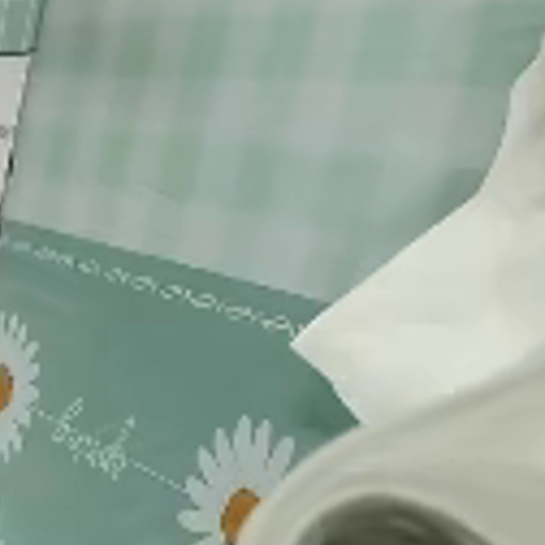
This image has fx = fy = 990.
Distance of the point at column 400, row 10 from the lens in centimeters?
53.2 centimeters.
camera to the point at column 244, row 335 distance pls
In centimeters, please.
58.1 centimeters.
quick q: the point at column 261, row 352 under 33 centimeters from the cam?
No.
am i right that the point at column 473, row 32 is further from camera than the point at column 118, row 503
No.
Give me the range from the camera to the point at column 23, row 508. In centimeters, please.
73.6 centimeters.
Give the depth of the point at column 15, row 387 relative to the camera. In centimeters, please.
77.6 centimeters.
